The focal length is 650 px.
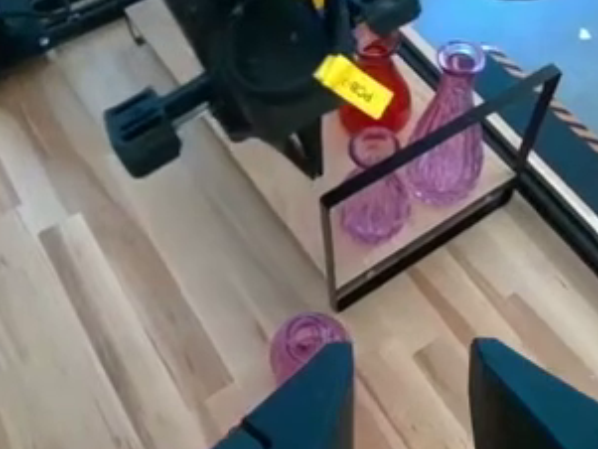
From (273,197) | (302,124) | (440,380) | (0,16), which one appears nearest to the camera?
(302,124)

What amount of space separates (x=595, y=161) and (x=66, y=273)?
1424mm

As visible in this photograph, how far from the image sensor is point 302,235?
55.7 centimetres

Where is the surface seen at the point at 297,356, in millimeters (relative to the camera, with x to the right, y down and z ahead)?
(0, 89, 434)

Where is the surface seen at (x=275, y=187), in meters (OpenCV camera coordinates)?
(-0.020, -0.032, 0.586)

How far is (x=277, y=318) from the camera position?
566 mm

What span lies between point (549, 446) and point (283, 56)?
0.842 ft

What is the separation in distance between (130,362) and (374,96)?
0.348 meters

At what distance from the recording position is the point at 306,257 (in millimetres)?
595

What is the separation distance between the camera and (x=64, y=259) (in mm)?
614

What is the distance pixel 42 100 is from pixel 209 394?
381 millimetres

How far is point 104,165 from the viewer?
666 mm

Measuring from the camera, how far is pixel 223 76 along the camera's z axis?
32.9cm

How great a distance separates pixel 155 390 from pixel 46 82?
0.378 m

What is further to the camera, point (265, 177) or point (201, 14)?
point (265, 177)

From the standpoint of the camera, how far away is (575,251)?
573 mm

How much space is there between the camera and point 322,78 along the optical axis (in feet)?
0.982

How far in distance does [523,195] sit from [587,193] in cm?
109.4

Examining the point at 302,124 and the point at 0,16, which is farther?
the point at 0,16

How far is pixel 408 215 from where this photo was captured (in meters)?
0.552

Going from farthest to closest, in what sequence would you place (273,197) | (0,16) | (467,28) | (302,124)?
(467,28)
(0,16)
(273,197)
(302,124)

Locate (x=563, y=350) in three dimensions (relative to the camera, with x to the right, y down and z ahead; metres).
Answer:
(0.225, 0.107, 0.527)

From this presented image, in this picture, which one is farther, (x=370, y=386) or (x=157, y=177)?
(x=157, y=177)
